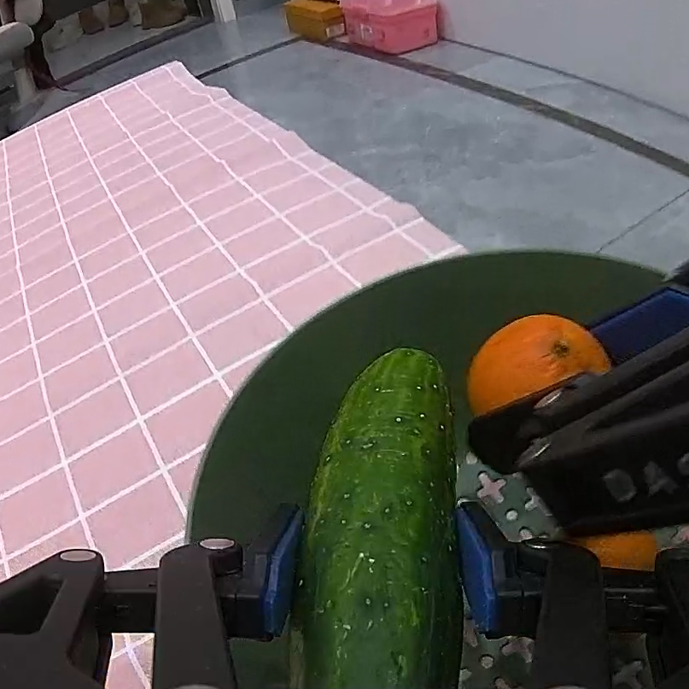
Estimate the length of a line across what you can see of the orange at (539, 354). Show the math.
Actual span: about 3.7 cm
Edges: (466, 388), (589, 332)
Span in pixels = sqrt((589 - 466)^2 + (388 - 332)^2) = 135 px
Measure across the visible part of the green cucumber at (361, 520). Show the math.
Actual span: about 3.1 cm
Edges: (305, 519), (454, 522)
Span in pixels = sqrt((454 - 305)^2 + (522 - 519)^2) = 149 px
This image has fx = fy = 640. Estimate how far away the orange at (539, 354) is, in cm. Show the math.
Depth = focal length * actual span / span in pixels = 640 * 3.7 / 135 = 17.5 cm
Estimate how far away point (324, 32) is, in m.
1.963
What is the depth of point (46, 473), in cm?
29.1
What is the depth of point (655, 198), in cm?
108.5
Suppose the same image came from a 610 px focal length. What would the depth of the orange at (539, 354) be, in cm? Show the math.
Depth = focal length * actual span / span in pixels = 610 * 3.7 / 135 = 16.7 cm
